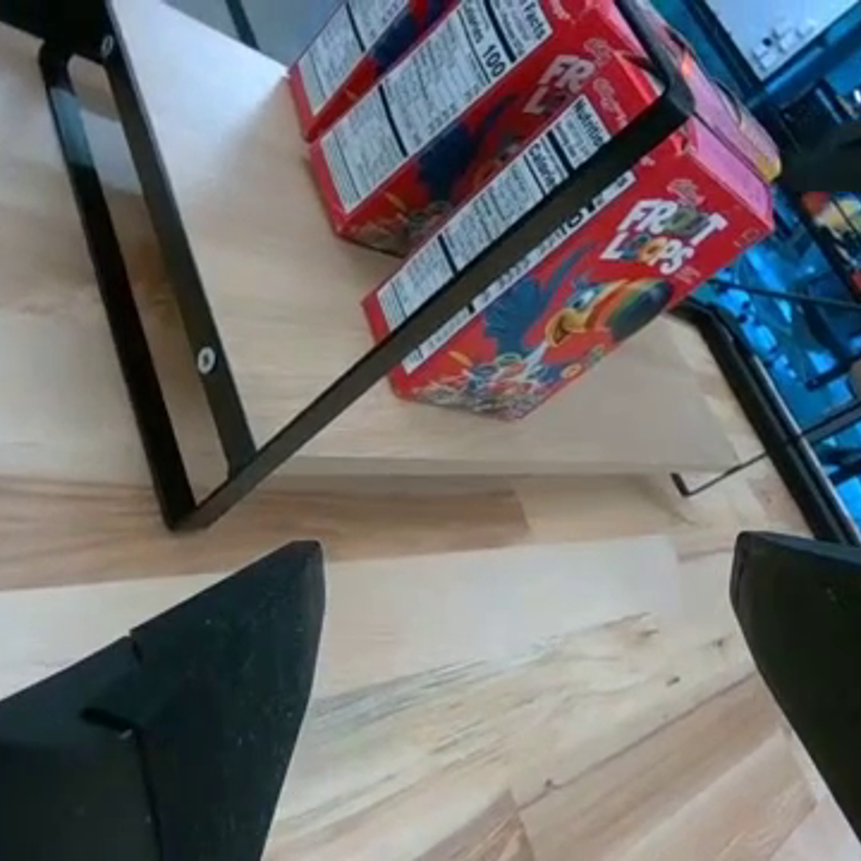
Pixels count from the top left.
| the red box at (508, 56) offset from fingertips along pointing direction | 154mm. |
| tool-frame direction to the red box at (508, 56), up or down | Up. |
